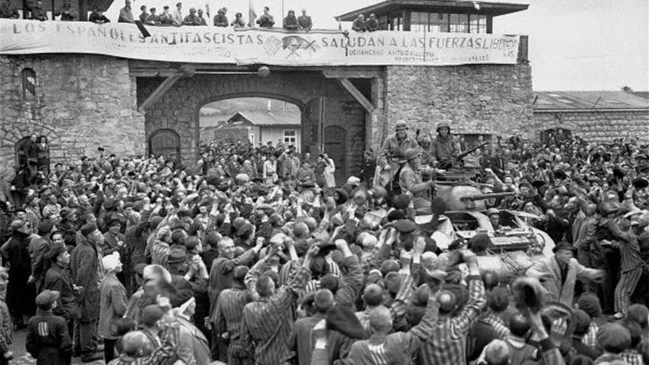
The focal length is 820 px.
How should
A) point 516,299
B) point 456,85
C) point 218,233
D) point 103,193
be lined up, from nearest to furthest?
point 516,299
point 218,233
point 103,193
point 456,85

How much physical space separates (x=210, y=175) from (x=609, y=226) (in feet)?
25.3

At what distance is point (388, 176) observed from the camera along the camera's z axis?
14070mm

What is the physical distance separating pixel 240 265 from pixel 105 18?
16.8m

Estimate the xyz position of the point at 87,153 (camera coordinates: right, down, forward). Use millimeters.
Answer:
(-6914, -860, 23938)

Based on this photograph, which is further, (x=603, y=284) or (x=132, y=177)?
(x=132, y=177)

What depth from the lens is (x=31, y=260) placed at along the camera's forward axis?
1262 centimetres

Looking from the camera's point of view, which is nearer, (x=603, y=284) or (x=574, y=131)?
(x=603, y=284)

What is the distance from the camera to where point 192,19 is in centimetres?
2492

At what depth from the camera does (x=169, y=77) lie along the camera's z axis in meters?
25.4

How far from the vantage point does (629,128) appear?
110 ft

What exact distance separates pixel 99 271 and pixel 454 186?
563cm

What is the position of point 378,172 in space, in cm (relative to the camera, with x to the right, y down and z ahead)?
(95, -18, 1436)

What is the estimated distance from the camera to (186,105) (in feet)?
92.0

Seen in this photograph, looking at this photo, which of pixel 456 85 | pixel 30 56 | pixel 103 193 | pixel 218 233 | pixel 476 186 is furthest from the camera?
pixel 456 85

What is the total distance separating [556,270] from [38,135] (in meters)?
18.5

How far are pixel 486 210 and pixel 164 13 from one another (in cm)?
1485

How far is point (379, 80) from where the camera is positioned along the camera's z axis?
2750cm

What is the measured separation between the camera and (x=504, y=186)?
14.2 metres

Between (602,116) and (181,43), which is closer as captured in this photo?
(181,43)

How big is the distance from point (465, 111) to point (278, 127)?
25139mm

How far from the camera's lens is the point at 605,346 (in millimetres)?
5672

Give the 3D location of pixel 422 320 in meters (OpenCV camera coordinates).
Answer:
(0.77, 1.08, 6.44)
